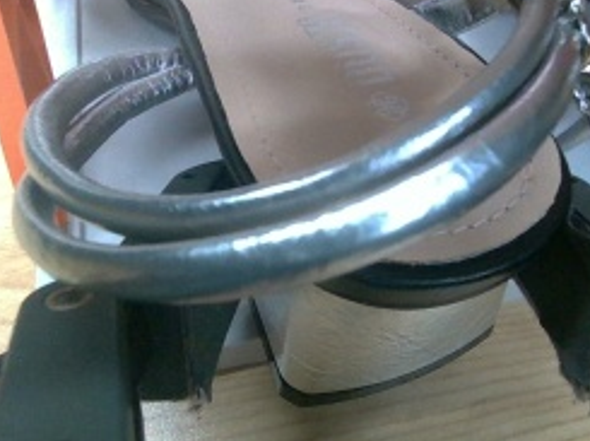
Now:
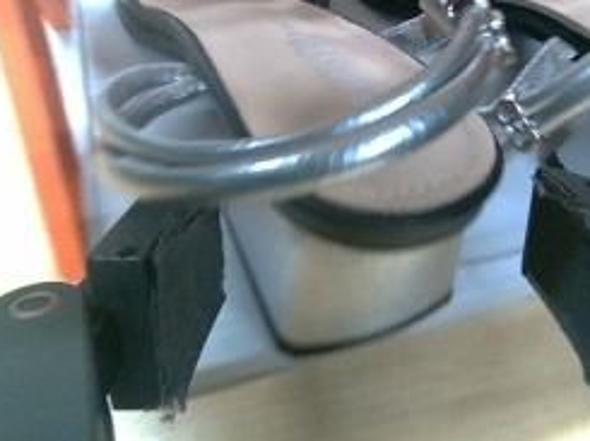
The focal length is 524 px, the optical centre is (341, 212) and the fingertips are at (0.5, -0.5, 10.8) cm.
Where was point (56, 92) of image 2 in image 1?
[40, 48]
